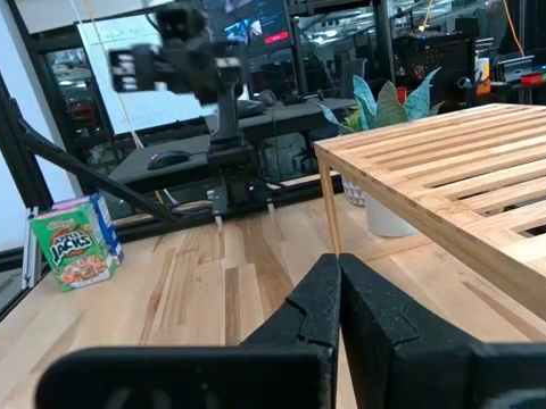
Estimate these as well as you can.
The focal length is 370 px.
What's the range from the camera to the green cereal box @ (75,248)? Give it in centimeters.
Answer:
57.0 centimeters
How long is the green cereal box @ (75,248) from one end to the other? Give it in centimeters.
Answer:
12.5 centimeters
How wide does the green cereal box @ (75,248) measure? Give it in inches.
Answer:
3.5 inches
